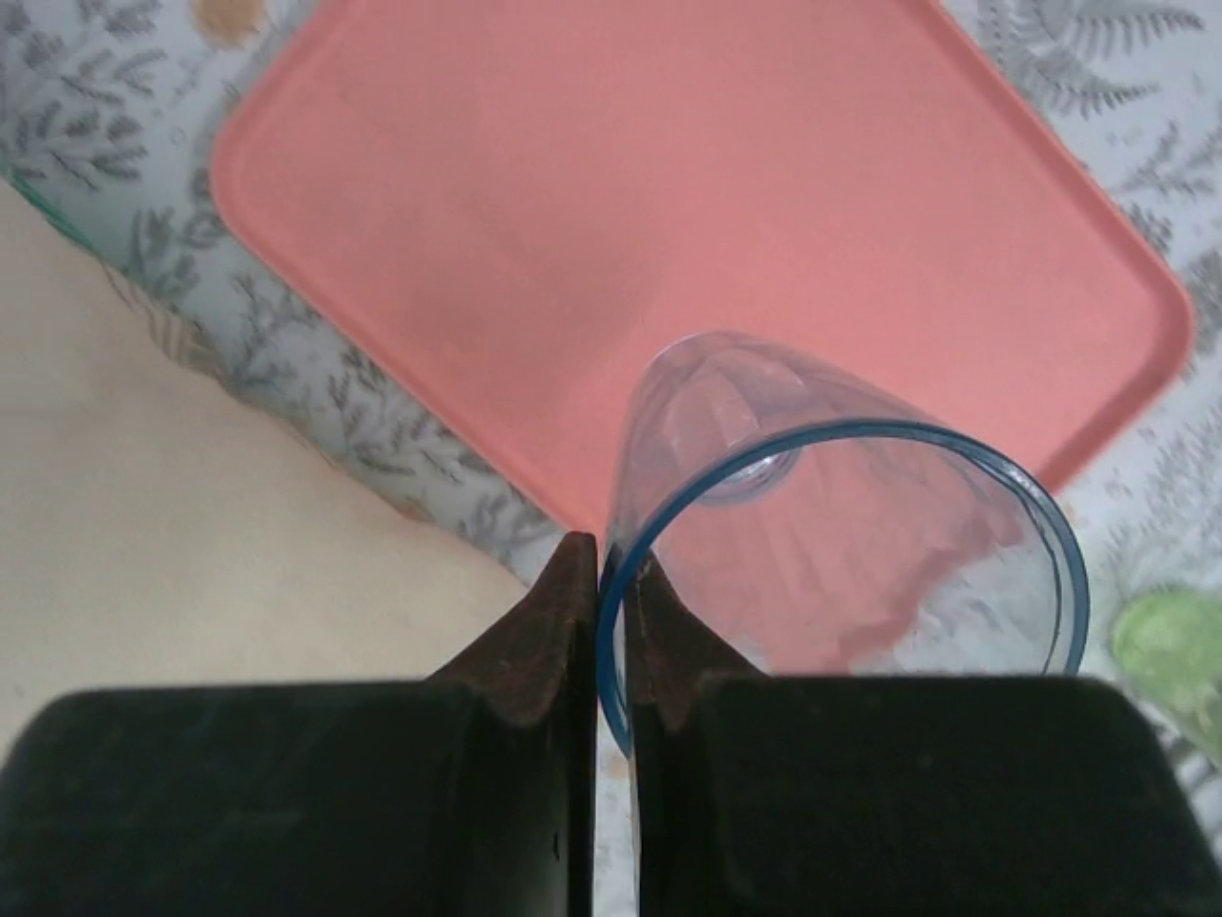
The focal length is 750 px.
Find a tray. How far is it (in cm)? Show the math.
Position in the image: (573, 230)
Opposite edges: (275, 268), (1167, 268)
Span in pixels = 1167 - 275 = 892 px
True span ≈ 39.3 cm
Depth = focal length · true span / span in pixels = 750 · 39.3 / 892 = 33.0 cm
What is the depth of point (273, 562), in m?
0.242
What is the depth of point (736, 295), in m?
0.335
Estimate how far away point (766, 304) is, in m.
0.337
